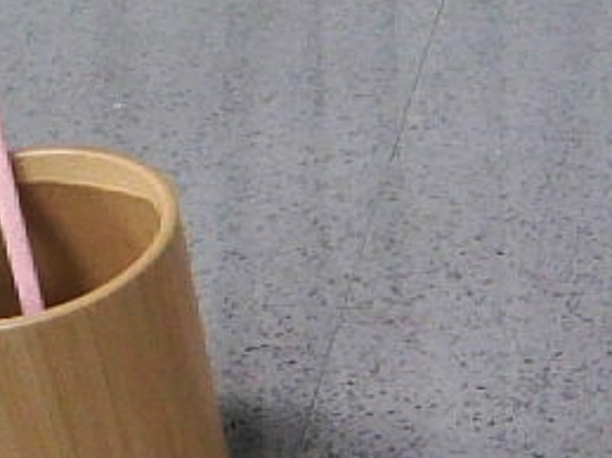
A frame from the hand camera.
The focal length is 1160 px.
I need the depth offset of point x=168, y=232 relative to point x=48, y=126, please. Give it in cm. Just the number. -32.1
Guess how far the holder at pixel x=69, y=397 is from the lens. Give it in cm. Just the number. 28.9
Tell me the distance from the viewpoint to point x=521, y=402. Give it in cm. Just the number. 41.5
